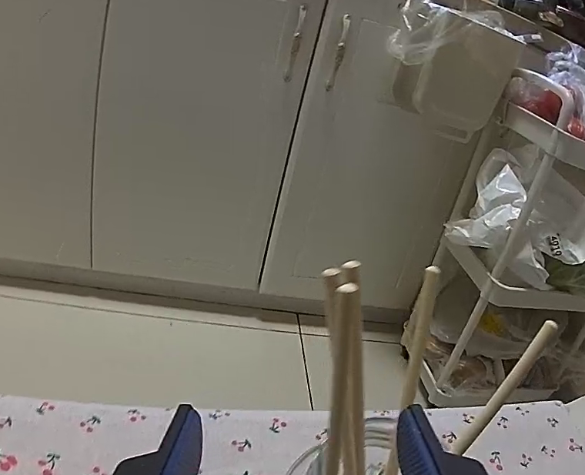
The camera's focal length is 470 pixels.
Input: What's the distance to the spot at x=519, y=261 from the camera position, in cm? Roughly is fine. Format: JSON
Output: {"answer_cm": 75}
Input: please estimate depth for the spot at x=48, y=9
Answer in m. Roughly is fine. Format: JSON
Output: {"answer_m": 0.71}
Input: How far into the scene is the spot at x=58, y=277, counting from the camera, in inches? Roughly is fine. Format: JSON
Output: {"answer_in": 39}
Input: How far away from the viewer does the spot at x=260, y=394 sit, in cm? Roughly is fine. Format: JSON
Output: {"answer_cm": 90}
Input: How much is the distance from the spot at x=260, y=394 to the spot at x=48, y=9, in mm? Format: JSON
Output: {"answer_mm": 843}
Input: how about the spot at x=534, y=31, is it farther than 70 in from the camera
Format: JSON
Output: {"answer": false}
